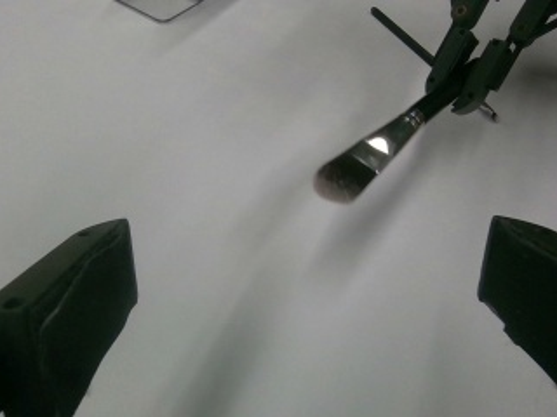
is the brush at 371,157 more distant from the lens than the spot at pixel 436,247
(Y/N) Answer: N.
is the spot at pixel 345,193 more distant from the lens than the spot at pixel 279,244
(Y/N) Answer: N.
is the spot at pixel 429,391 more distant from the lens than the spot at pixel 462,152
(Y/N) Answer: N.
is the spot at pixel 157,115 more distant from the lens than the spot at pixel 263,390
(Y/N) Answer: Y.
Judging from the image, how far is the spot at pixel 279,244 from the brush at 371,157, in mm? Leave out the unit. Answer: 66
How far off is the spot at pixel 429,391 from the spot at pixel 157,115, in mm? Leave out the unit. Answer: 207
